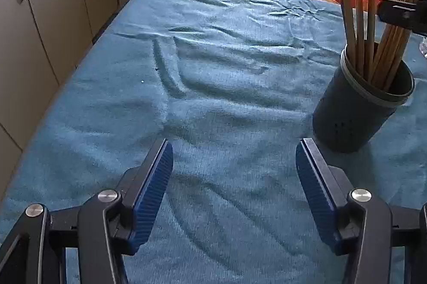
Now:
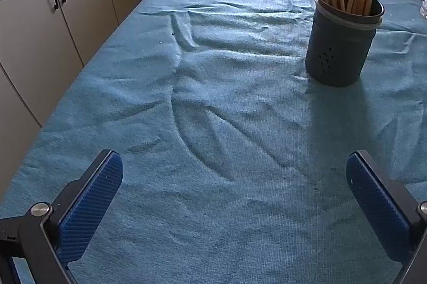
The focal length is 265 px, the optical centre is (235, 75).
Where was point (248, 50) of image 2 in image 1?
[248, 101]
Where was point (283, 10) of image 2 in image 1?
[283, 43]
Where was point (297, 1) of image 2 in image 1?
[297, 32]
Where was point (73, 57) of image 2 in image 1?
[38, 52]
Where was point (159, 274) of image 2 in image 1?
out of view
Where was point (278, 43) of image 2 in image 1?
[281, 92]
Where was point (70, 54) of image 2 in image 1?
[35, 50]
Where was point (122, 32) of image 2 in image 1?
[95, 59]
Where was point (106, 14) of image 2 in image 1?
[76, 5]
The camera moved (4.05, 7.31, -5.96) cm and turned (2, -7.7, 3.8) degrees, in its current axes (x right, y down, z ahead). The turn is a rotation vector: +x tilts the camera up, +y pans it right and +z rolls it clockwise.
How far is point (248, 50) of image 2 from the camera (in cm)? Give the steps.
In image 1: (248, 101)
Lens distortion: small
Without the rotation = (248, 101) rotated by (-2, 7.7, -3.8) degrees = (286, 109)
Disparity in y = 109 - 50 = 59 px
Pixels from centre = 109 - 75 = 34 px
Depth = (focal length · move down - pixels from centre · move ahead) / disparity = (265 · 7.31 - 34 · (-5.96)) / 59 = (1937.15 - (-202.64)) / 59 = 2139.79 / 59 = 36.3 cm
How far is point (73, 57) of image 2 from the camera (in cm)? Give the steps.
In image 1: (38, 52)
Lens distortion: too large to triangulate
Estimated depth ≈ 106.5 cm
